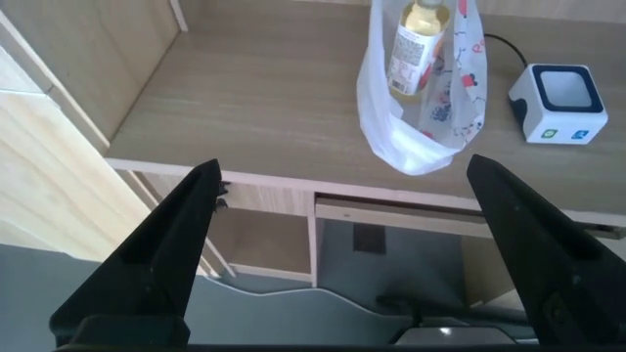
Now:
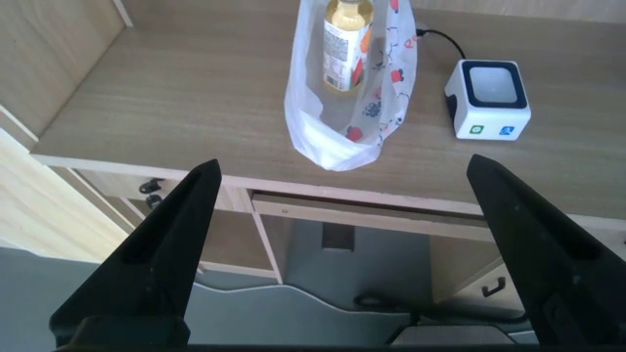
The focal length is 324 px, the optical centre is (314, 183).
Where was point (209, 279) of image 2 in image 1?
[243, 282]
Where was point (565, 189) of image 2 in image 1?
out of view
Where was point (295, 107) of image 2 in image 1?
[381, 110]
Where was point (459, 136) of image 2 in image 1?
[529, 140]
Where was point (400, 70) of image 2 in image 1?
[471, 75]
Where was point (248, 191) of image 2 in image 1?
[315, 194]
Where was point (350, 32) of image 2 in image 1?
[427, 37]
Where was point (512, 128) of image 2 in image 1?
[585, 132]
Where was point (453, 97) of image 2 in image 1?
[521, 101]
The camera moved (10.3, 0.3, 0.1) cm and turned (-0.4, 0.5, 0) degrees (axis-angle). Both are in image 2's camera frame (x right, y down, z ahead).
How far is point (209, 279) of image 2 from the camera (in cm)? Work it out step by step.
Match in image 1: (243, 282)
Lens distortion: small
With the camera's turn undone = (243, 282) rotated by (0.4, -0.5, 0) degrees = (240, 280)
Shift in x = 240 - 209 = 31 px
Pixels from centre = 240 - 314 = -74 px
Depth = (focal length * move right - pixels from centre * move ahead) / shift = (324 * 10.3 - (-74) * 0.1) / 31 = (3337.2 - (-7.4)) / 31 = 3344.6 / 31 = 107.9 cm
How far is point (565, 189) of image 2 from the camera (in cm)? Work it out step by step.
Match in image 1: out of view, so can't triangulate
Estimated depth: about 46.2 cm
